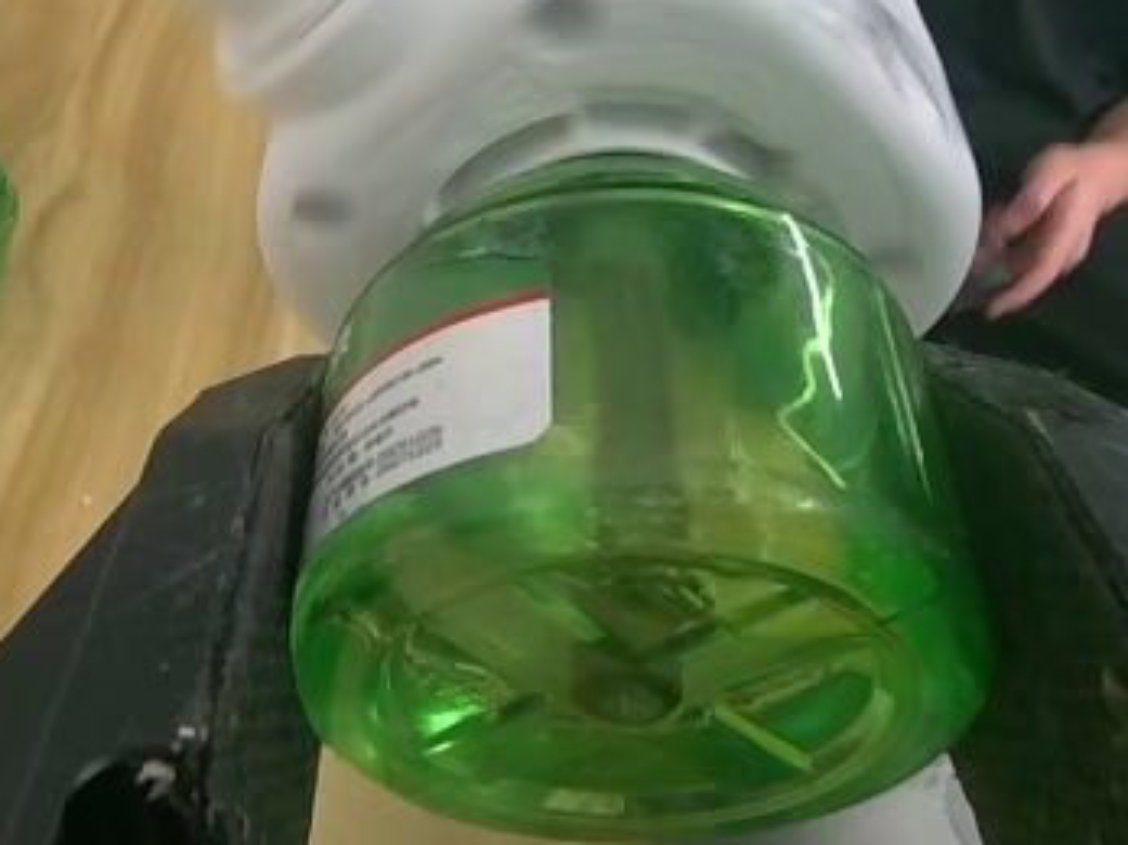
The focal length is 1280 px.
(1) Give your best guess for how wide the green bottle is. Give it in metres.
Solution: 0.038 metres
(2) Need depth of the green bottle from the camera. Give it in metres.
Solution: 0.064 metres
